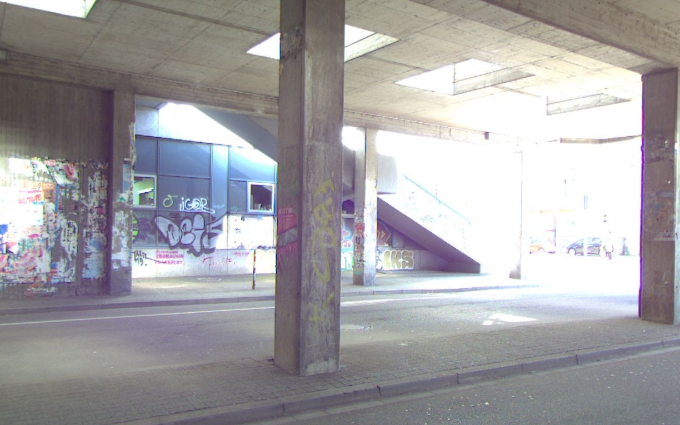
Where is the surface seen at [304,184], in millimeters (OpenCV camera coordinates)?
(-351, -260, 5245)

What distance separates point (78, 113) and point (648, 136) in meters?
11.1

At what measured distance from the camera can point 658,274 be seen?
944 cm

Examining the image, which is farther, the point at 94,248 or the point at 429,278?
the point at 429,278

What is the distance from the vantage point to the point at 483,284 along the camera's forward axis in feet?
56.7

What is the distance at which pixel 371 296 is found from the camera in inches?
508

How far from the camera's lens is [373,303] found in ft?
37.4

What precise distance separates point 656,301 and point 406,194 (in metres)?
10.6

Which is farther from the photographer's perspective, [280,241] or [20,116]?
[20,116]

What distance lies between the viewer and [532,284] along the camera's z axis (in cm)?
1741

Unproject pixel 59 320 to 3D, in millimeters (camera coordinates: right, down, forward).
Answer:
(-4554, 1677, 8498)

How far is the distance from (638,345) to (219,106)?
10434mm

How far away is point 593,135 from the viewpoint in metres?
20.1

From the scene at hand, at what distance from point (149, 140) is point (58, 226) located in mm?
5187

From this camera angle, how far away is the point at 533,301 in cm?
1230

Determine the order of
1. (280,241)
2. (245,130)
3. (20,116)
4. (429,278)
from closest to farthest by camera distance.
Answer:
(280,241) → (20,116) → (245,130) → (429,278)

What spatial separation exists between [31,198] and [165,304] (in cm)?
362

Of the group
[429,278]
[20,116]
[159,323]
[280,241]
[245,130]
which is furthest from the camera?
[429,278]

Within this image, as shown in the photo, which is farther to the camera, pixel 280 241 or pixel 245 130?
pixel 245 130

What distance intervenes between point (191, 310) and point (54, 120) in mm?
5177

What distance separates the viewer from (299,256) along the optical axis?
521 cm

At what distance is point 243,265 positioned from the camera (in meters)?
17.7

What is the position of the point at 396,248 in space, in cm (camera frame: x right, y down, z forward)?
(220, 136, 2160)
